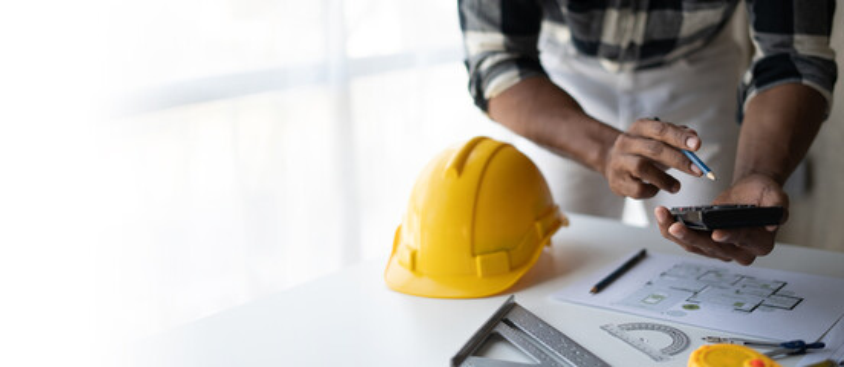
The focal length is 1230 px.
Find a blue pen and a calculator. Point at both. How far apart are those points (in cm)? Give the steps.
Blue pen: pixel (696, 159), depth: about 171.9 cm
Calculator: pixel (727, 216), depth: about 164.5 cm
Difference across the image: about 8.1 cm
Depth difference = 171.9 - 164.5 = 7.4 cm
Distance = sqrt(difference across the image^2 + depth difference^2) = sqrt(8.1^2 + 7.4^2) = 11.0 cm
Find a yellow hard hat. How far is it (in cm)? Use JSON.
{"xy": [473, 224], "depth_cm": 184.8}
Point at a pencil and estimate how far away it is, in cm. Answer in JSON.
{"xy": [618, 271], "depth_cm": 187.9}
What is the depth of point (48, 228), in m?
2.15
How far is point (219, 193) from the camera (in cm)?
252.2
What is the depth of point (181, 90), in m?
2.40
